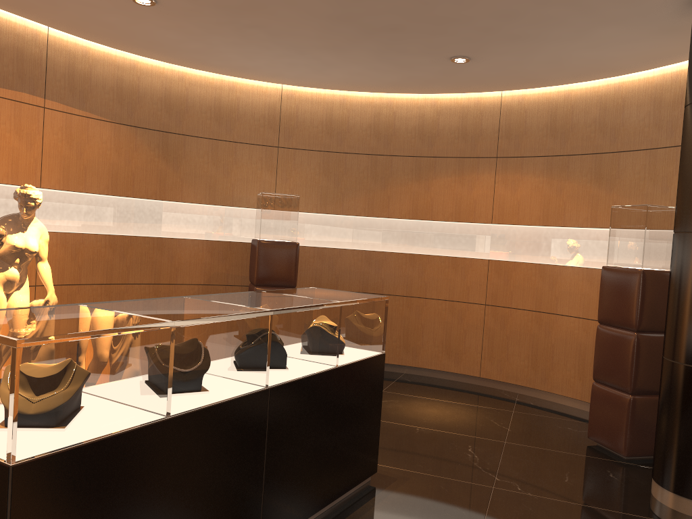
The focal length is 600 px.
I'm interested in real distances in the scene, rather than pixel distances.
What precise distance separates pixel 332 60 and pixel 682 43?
3.03 meters

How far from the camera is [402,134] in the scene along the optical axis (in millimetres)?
7127

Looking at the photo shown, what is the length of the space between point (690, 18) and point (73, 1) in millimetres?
4655

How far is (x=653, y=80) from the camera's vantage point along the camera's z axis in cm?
556

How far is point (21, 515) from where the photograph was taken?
181 centimetres

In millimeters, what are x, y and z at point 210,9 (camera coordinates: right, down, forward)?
(-1072, -1975, 4740)

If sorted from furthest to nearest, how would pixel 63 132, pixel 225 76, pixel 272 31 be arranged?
pixel 225 76, pixel 63 132, pixel 272 31

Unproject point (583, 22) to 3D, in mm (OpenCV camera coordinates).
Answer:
(1775, -1770, 4479)

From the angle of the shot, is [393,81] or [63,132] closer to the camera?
[63,132]

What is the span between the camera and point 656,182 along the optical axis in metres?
5.49

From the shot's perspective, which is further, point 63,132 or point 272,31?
point 63,132

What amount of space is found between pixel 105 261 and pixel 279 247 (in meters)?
1.80

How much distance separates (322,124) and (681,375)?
4762 millimetres

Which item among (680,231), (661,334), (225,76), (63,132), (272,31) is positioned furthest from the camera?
(225,76)

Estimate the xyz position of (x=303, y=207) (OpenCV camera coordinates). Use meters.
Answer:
(-0.51, -0.62, 7.19)

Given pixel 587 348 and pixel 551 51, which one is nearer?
pixel 551 51

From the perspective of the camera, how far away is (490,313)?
22.2 ft

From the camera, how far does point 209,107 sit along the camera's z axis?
6773 millimetres

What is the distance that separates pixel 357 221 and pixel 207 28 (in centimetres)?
289

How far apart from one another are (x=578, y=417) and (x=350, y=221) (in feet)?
10.8

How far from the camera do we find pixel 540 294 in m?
6.42

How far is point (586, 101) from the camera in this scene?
20.0ft

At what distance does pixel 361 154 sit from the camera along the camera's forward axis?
7200 millimetres
